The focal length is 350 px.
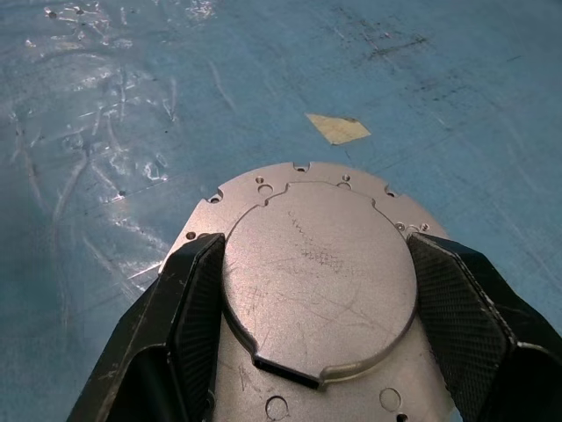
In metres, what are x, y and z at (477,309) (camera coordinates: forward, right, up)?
(0.068, 0.040, -0.019)

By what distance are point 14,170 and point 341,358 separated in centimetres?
16.7

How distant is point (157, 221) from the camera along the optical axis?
0.149 meters

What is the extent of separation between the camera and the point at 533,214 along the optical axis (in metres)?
0.163

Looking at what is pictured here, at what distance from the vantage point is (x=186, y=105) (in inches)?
7.56

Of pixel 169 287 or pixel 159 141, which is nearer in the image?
pixel 169 287

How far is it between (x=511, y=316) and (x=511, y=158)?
6.08 inches

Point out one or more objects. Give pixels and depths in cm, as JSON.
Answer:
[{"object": "flat silver lid", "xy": [315, 282], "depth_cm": 9.2}]

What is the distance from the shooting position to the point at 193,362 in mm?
71

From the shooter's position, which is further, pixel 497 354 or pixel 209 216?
pixel 209 216

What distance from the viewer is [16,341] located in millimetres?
116

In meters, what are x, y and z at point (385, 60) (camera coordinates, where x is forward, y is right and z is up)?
(0.231, 0.072, 0.102)

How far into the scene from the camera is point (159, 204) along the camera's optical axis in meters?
0.154

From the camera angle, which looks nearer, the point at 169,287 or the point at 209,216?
the point at 169,287

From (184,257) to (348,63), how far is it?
19.1cm

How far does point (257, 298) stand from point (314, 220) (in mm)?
30

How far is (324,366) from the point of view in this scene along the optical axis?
0.258 feet

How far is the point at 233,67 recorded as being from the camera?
215 millimetres
